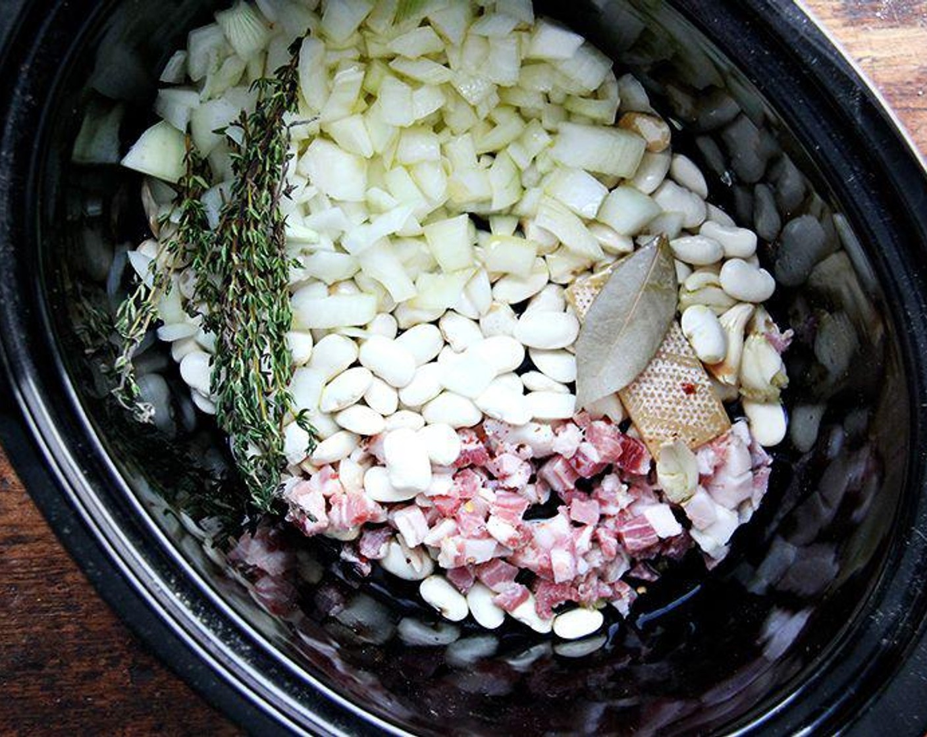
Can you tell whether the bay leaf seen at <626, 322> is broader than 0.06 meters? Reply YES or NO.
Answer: NO.
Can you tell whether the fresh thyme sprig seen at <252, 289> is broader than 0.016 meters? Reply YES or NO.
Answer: YES.
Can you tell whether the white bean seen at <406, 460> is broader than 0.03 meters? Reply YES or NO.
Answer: NO.
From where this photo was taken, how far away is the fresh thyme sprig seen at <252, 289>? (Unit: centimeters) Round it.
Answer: Roughly 58 centimeters.
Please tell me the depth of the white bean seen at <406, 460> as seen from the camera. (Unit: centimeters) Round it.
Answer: Roughly 61 centimeters.
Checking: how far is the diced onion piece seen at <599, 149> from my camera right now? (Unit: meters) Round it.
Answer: Roughly 0.62 meters.
